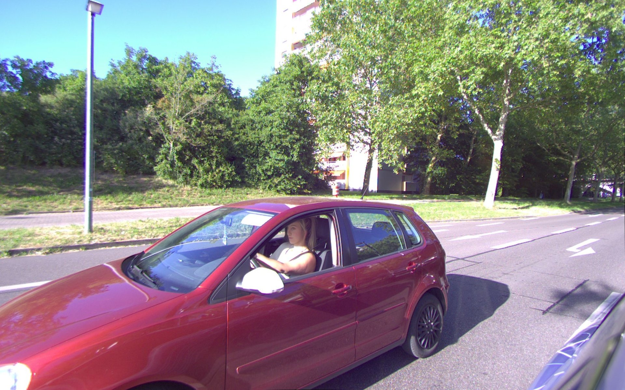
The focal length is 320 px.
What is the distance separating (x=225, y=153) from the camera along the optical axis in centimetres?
2138

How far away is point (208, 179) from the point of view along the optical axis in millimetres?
19885

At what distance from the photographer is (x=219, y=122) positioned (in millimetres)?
23574

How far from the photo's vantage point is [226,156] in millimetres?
22011

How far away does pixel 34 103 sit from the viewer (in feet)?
56.6

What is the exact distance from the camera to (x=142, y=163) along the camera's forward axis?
19381mm

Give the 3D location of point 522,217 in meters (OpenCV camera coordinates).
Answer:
(12.67, 1.52, 19.15)

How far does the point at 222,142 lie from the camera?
21.5m

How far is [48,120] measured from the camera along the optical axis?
18.0 meters

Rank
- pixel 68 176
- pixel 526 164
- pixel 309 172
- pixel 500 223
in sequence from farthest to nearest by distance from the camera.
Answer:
pixel 526 164, pixel 309 172, pixel 68 176, pixel 500 223

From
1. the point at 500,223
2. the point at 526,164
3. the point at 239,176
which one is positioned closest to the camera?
the point at 500,223

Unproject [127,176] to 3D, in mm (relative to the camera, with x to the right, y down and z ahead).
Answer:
(-10284, -801, 18414)

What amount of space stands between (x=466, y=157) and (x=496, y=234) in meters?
39.2

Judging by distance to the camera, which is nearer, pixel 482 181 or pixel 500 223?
pixel 500 223

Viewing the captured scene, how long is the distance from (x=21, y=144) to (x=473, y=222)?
23059 millimetres

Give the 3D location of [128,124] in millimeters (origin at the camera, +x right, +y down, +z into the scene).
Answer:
(-10672, -3825, 19132)

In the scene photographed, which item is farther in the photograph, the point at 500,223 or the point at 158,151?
the point at 158,151

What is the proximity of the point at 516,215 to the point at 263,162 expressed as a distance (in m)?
16.3

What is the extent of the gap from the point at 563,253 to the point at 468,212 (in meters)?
11.0

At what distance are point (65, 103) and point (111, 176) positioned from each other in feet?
21.3

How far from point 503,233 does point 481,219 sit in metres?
5.99

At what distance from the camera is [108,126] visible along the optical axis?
19.2 meters

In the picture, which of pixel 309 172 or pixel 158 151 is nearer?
pixel 158 151
